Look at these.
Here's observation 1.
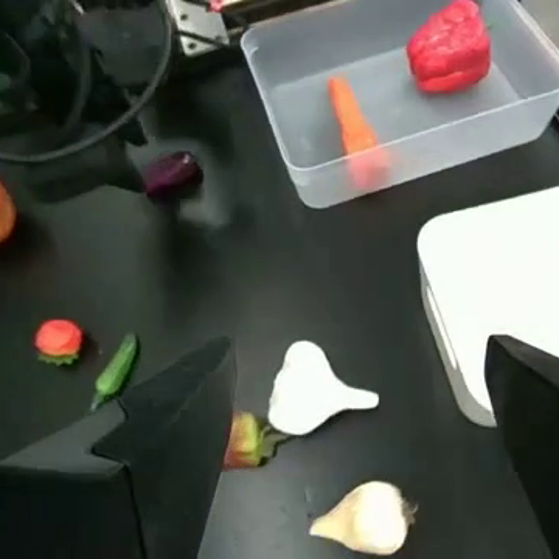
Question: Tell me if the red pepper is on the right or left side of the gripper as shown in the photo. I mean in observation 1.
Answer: Right

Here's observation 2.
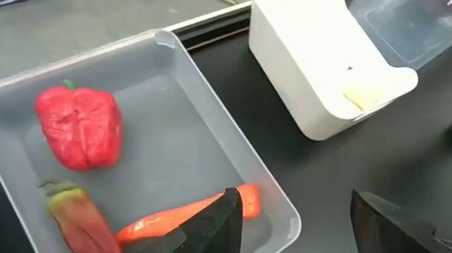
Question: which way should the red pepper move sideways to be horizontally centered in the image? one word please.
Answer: Right

